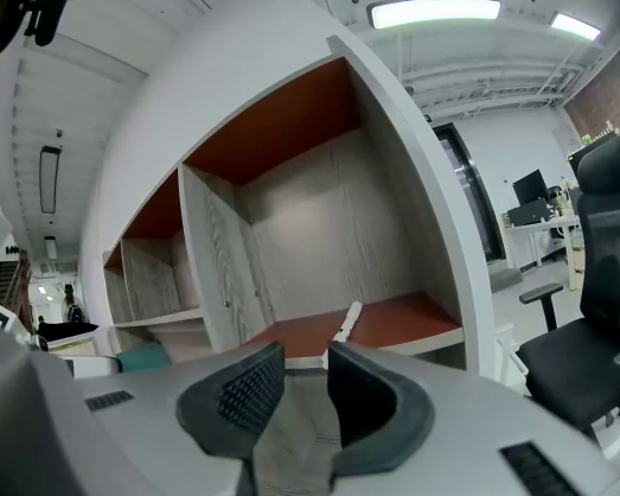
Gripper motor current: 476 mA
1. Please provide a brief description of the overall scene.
The image is a wide-angle view of an indoor workspace, with a dark-fingered gripper in the foreground facing a built-in shelving unit with reddish-brown and wood-grain surfaces. A slender white object lies on the shelf directly ahead. A black office chair, a desk with a monitor and bright ceiling lights are visible on the right.
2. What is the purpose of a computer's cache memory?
Cache memory stores frequently used data close to the processor so that it can be accessed more quickly.
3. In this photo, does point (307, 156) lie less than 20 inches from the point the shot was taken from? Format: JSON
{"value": true}
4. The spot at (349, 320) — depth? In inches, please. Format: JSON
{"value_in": 7.2}
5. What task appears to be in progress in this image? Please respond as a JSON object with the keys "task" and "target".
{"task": "reaching toward or placing an object on a shelf", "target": "slender white object"}
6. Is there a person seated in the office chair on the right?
No, the chair is empty.
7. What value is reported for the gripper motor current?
The reported gripper motor current is 476 mA.
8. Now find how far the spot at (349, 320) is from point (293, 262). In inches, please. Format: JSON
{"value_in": 5.6}
